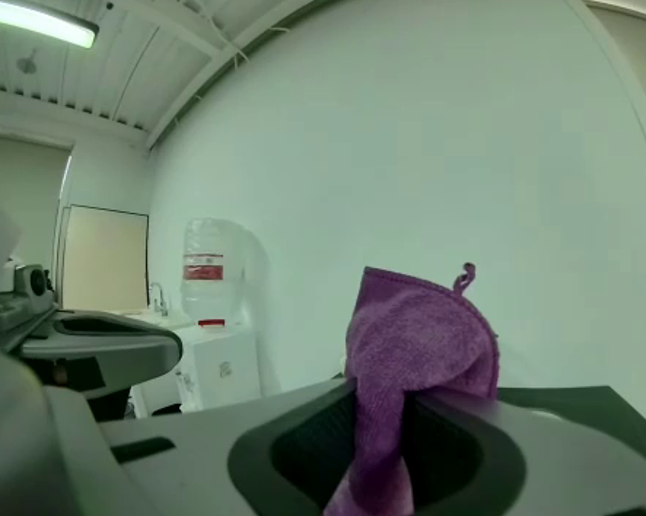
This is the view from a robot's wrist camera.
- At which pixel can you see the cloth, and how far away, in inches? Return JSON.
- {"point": [404, 353], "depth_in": 3.4}
